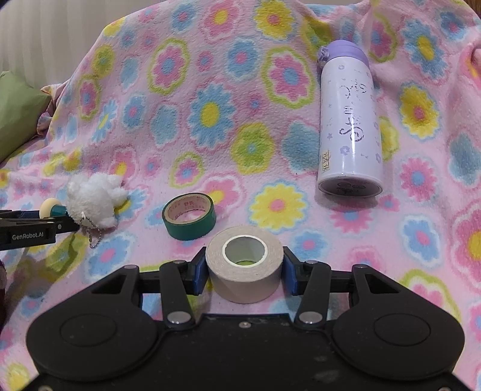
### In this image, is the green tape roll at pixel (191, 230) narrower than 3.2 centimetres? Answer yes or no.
no

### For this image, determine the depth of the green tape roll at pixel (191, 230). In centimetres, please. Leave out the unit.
18.2

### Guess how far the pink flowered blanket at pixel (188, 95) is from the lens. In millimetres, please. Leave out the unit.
255

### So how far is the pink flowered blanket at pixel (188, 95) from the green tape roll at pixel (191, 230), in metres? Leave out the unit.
0.174

